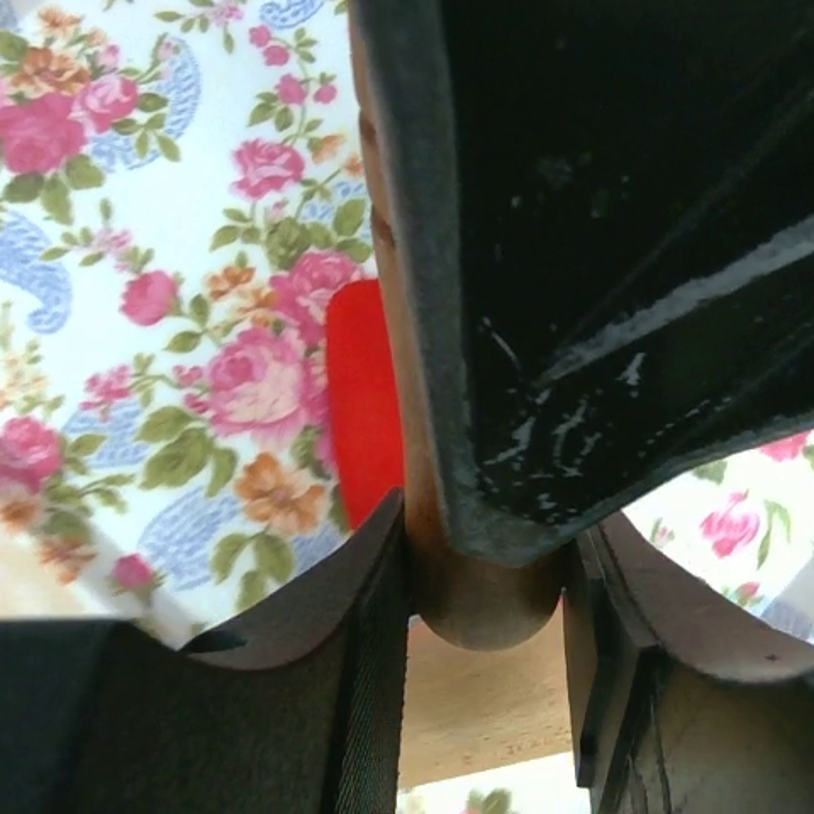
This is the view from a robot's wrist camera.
If a person nudged the floral tray @ (70, 241) into line with the gripper, toward which side of the image would they nudge it?
1) left 2) right
Answer: 2) right
Getting the wooden rolling pin @ (484, 602) to the floral tray @ (70, 241) means moving it which way on screen, right or left?
1) left 2) right
Answer: 1) left
would the floral tray @ (70, 241) travel farther from the camera or closer to it on its way to the wooden rolling pin @ (484, 602)?
1) farther 2) closer
Answer: 2) closer
in the photo, does the floral tray @ (70, 241) have to go down or up to get to the wooden rolling pin @ (484, 602)?
1) down 2) up
Answer: 1) down
